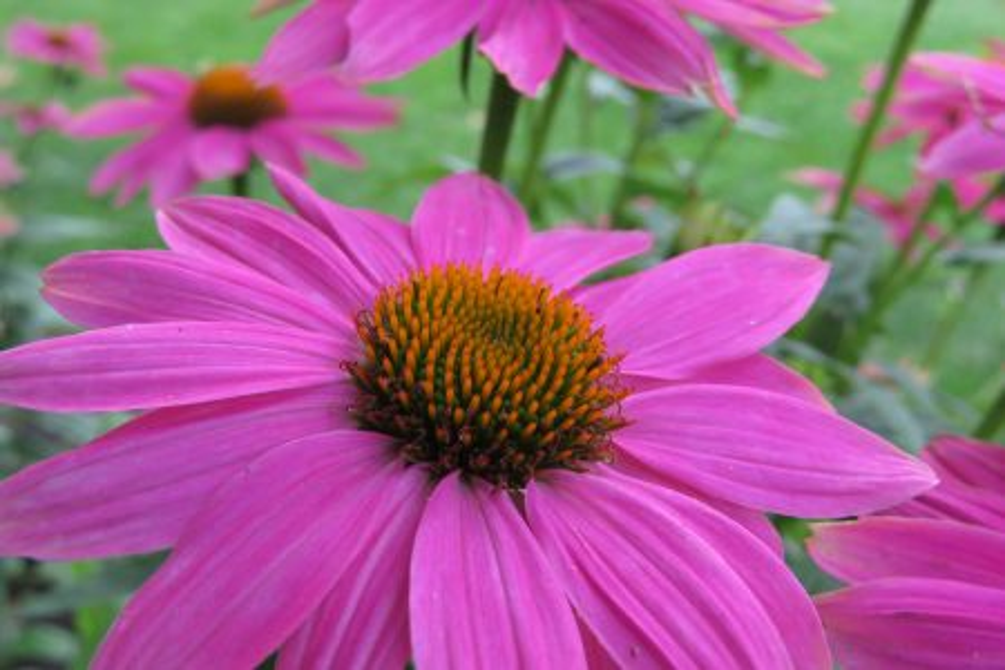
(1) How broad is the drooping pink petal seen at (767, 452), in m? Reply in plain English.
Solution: About 0.015 m.
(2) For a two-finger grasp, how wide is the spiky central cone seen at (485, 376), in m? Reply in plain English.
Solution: 0.028 m wide.
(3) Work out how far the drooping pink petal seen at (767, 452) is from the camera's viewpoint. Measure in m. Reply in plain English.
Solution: Roughly 0.221 m.
